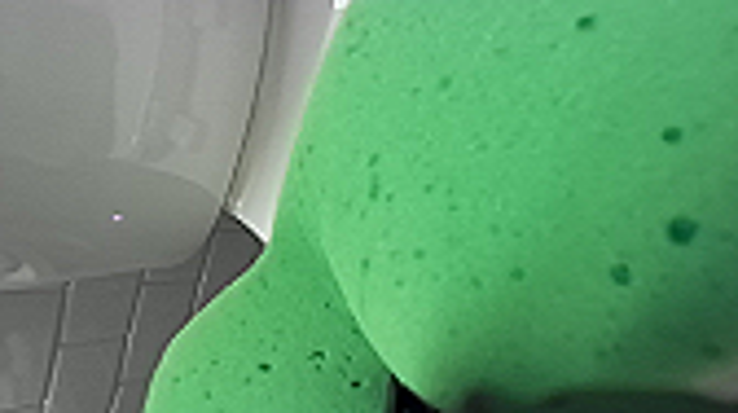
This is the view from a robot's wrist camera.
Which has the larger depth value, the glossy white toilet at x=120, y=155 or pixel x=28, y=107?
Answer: The glossy white toilet at x=120, y=155
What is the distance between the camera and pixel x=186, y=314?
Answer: Around 57.9 cm
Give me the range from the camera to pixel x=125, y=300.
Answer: Around 50.7 cm
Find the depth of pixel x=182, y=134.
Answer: Around 27.8 cm
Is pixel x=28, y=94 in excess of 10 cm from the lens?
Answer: Yep
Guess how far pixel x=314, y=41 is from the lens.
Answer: Around 27.7 cm
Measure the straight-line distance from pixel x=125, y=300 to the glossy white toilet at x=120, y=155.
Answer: Around 32.9 cm
